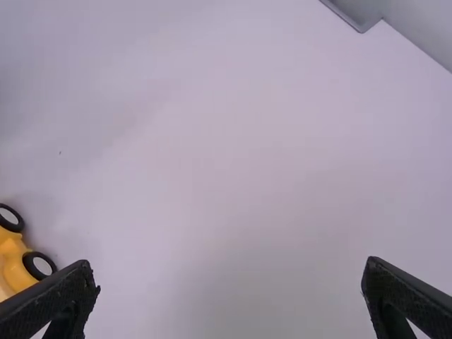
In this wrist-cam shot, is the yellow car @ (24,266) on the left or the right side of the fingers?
Left.
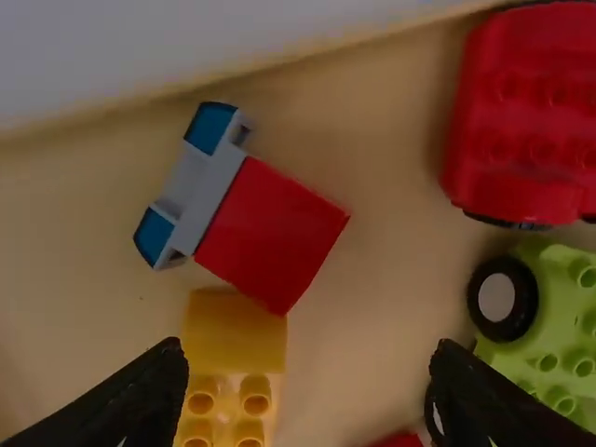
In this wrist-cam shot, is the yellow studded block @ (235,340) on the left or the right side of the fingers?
Left.
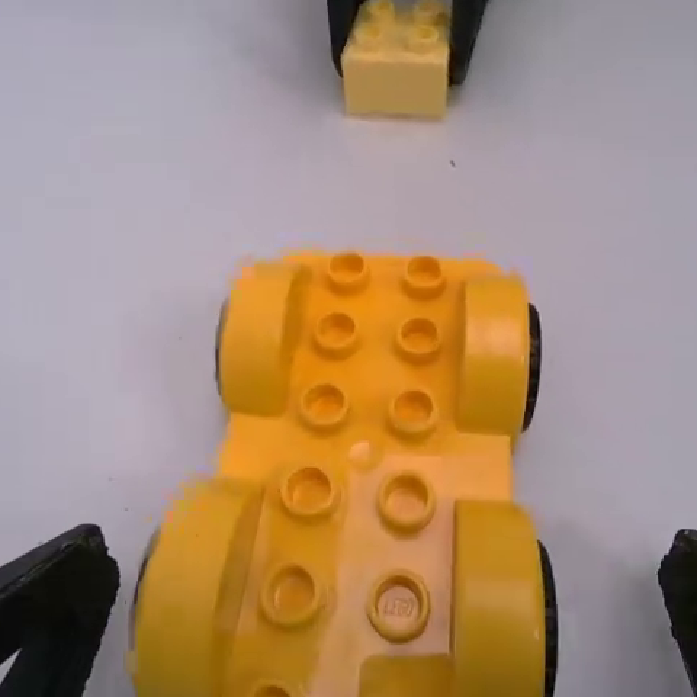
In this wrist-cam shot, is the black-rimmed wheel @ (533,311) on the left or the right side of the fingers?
Right.
